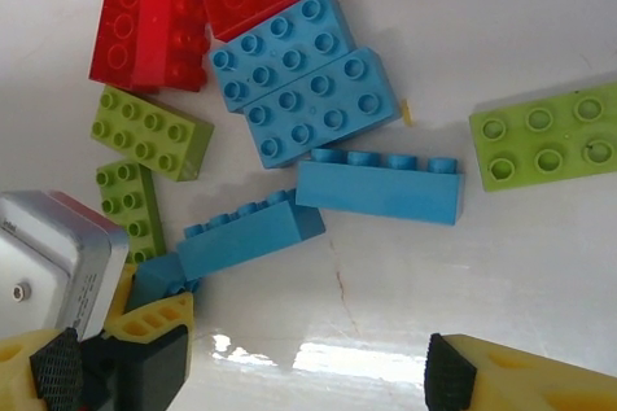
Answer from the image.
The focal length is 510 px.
An arrow drawn on the photo from the small green brick located at (604, 129) to the shorter blue brick located at (340, 180) points which way horizontally, left or right?
A. left
B. right
A
If I put my fingers on the right side of the shorter blue brick located at (340, 180), from the camera's view, are they between the shorter blue brick located at (340, 180) and the small green brick located at (604, 129)?
A. no
B. yes
B
